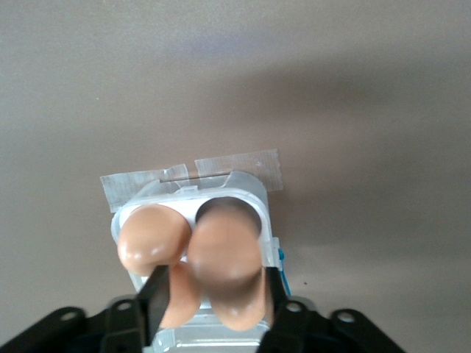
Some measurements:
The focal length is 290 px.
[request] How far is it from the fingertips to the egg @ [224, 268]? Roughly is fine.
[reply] Approx. 24 mm
